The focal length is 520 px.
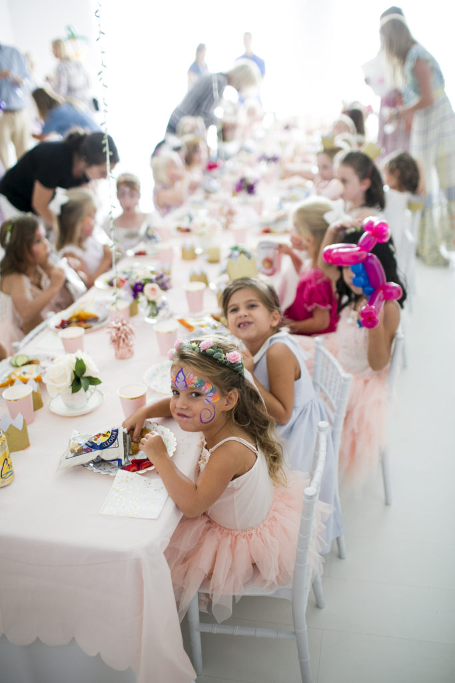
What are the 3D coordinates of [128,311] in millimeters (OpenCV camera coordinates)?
(-422, -129, 2227)

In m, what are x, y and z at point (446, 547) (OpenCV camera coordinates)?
(0.82, 0.77, 1.96)

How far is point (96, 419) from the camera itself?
157 cm

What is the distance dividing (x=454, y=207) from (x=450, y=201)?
6cm

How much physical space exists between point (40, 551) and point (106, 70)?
52.6 inches

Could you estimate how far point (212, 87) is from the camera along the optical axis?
4.74 metres

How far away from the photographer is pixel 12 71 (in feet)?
15.7

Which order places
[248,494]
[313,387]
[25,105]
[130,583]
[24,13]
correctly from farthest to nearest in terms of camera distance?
[24,13] > [25,105] > [313,387] > [248,494] > [130,583]

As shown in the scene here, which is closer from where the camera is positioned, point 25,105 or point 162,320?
point 162,320

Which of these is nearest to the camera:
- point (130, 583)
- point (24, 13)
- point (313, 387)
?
point (130, 583)

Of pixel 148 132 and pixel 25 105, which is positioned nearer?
pixel 25 105

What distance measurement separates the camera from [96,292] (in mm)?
2477

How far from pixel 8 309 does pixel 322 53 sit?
6572 millimetres

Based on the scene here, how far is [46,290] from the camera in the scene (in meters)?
2.45

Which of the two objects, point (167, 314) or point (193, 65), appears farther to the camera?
point (193, 65)

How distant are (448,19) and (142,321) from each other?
5783mm

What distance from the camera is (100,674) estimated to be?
4.37 feet

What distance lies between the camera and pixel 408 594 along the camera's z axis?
1790mm

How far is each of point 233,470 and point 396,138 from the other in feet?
13.7

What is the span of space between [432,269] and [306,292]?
2.50 meters

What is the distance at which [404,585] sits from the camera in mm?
1823

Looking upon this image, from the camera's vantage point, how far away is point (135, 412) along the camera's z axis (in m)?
1.50

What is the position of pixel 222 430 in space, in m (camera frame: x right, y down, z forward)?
(-0.01, 0.25, 1.44)
